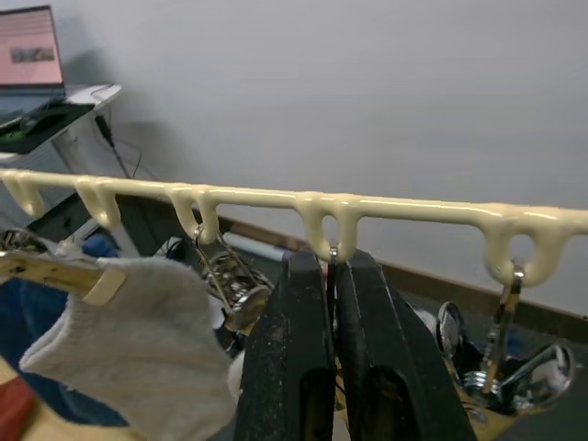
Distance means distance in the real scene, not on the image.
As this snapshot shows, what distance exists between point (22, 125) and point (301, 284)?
1.110m

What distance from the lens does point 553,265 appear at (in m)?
0.074

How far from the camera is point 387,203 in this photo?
0.080 metres

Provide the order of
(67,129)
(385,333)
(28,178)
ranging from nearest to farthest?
1. (385,333)
2. (28,178)
3. (67,129)

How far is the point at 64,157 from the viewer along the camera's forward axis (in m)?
0.986

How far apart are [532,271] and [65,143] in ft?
3.700

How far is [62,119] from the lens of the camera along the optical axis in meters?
0.918

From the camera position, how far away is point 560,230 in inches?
2.76

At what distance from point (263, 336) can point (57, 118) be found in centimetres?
108.6

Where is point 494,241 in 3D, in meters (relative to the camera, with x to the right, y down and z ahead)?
(0.041, 0.005, 0.073)

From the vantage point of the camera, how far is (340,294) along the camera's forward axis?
7.7cm

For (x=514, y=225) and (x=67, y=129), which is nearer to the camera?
(x=514, y=225)

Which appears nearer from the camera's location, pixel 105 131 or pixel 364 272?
pixel 364 272

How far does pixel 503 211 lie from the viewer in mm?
72

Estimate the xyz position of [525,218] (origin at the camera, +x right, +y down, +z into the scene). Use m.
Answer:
(0.046, 0.000, 0.071)

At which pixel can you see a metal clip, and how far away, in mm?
[333,253], 86 mm

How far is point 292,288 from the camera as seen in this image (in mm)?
75

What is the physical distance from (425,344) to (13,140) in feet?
3.660
